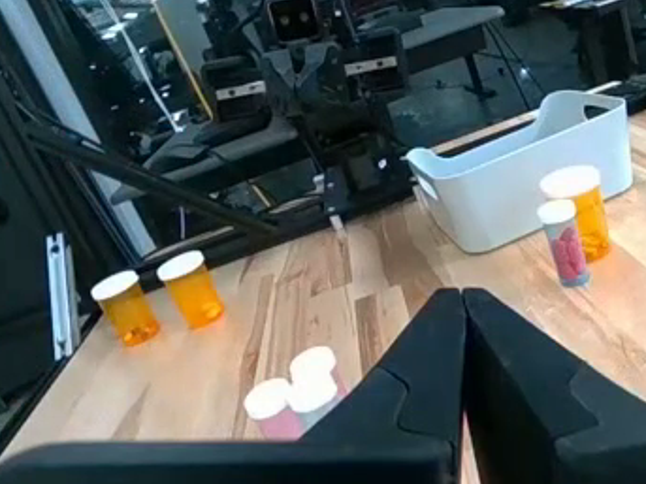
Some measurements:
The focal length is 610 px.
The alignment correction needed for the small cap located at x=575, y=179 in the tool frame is 12 cm to the right and 9 cm down.
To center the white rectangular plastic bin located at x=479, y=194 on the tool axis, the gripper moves 5 cm to the right and 12 cm down.
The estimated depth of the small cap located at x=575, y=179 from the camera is 48 cm.
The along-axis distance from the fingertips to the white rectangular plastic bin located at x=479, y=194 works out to 40 cm.
